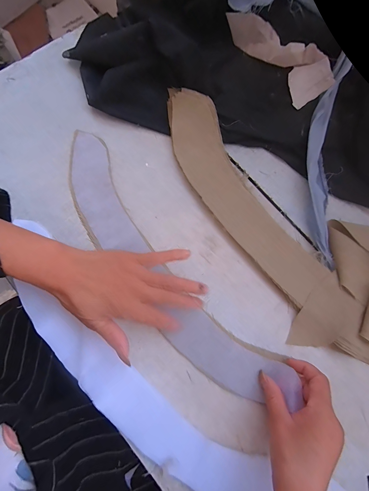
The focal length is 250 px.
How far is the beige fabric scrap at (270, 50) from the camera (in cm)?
37.3
